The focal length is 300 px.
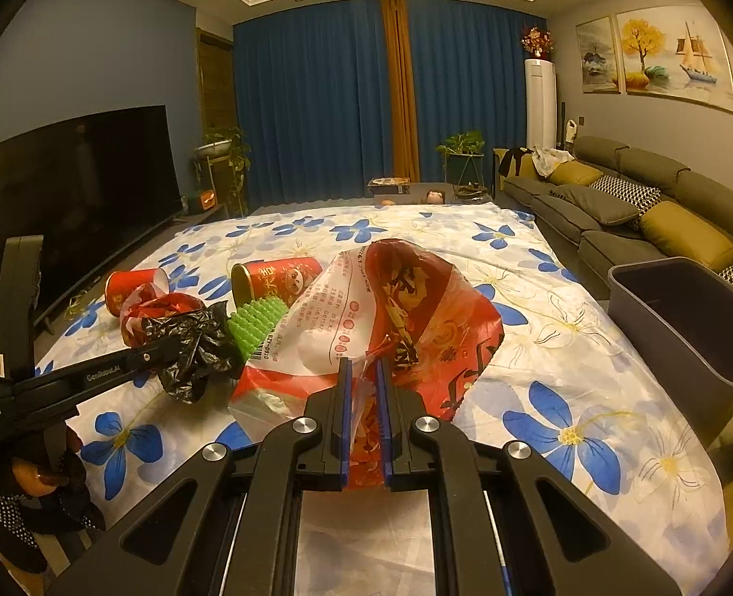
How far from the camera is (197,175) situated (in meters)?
2.018

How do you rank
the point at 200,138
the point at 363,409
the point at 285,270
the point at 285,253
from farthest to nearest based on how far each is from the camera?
the point at 200,138, the point at 285,253, the point at 285,270, the point at 363,409

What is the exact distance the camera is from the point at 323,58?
239.8 centimetres

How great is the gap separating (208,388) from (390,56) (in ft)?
11.161

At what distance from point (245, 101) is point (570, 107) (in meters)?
3.623

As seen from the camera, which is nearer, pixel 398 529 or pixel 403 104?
pixel 398 529

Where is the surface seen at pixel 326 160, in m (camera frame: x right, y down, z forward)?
(-0.441, -1.518, 3.029)

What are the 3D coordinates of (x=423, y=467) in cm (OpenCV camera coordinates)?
(1.5, 4.4, 6.7)

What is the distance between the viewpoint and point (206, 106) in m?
2.133

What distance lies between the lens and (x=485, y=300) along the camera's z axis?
5.62 inches

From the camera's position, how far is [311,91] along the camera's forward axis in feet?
8.546

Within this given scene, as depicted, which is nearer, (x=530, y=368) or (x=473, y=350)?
(x=473, y=350)

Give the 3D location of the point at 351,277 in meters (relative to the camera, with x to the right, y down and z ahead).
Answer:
(-0.008, -0.011, 0.167)

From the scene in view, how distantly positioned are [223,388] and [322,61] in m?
3.423

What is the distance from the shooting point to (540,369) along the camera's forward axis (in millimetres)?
217

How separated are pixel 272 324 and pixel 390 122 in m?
3.199

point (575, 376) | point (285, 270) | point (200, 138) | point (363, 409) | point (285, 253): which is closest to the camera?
point (363, 409)

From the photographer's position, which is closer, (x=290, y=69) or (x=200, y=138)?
(x=200, y=138)

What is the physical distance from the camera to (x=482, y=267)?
0.373 meters

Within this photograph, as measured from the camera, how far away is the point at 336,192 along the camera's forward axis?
3.206m

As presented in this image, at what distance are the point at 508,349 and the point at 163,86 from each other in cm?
263.4

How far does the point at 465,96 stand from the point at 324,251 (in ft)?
10.390

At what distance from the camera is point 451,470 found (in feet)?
0.198
